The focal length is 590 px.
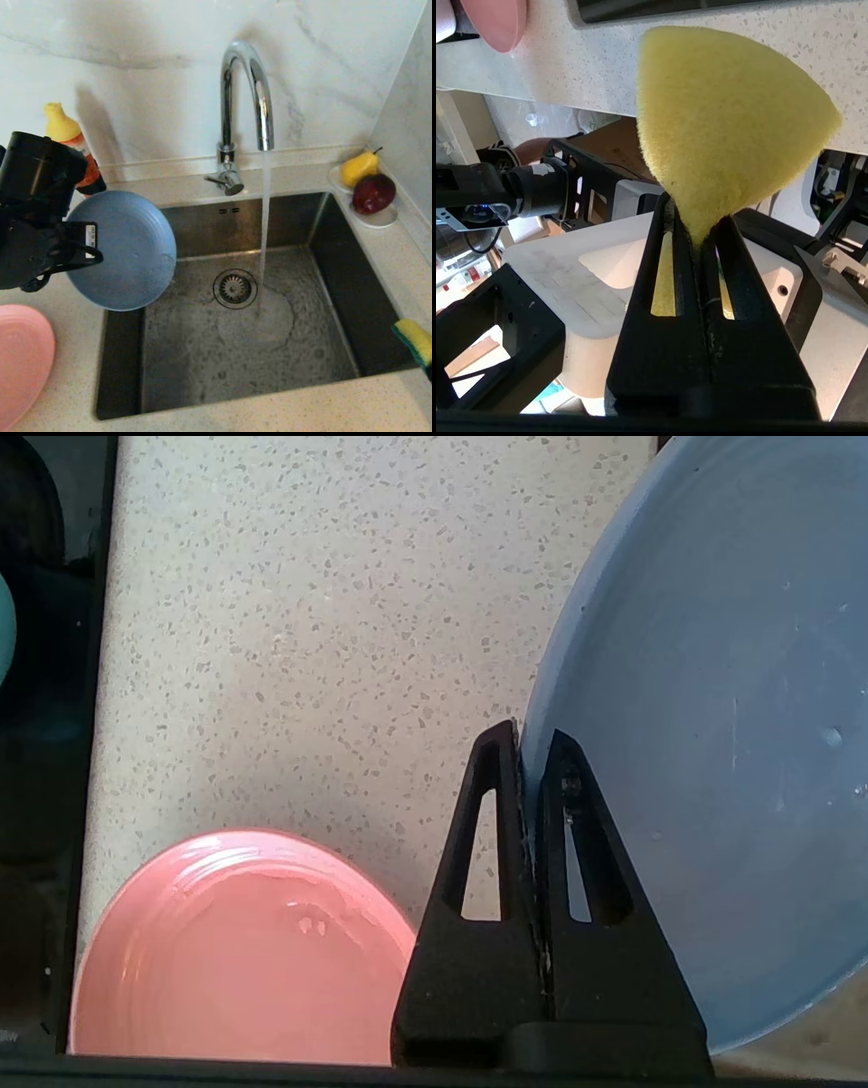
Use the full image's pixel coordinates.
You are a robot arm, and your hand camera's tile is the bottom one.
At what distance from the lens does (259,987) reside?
11.68 inches

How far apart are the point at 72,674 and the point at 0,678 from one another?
0.04 meters

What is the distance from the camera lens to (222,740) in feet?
1.01

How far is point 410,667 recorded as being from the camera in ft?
0.90

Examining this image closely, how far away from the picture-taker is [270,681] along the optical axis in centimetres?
29.9

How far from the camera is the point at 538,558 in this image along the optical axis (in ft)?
0.85

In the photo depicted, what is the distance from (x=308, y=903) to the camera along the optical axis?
0.922ft

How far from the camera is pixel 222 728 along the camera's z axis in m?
0.31

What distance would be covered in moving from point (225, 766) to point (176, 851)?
0.159 feet

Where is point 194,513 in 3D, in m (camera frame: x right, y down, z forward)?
(-0.127, -0.133, 0.320)

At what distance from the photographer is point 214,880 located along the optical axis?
0.964ft

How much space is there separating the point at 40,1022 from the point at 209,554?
0.29m

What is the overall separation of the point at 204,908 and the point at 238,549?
0.18m

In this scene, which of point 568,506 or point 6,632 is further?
point 6,632

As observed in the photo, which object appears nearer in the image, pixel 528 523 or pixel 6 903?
pixel 528 523

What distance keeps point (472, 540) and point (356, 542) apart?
0.191 feet

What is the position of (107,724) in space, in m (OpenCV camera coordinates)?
(-0.182, -0.021, 0.336)

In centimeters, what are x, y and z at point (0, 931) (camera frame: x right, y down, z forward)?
(-25.5, 10.0, 35.5)

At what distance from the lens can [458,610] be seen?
0.27 meters

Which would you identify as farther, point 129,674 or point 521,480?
point 129,674

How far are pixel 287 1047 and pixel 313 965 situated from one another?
45mm
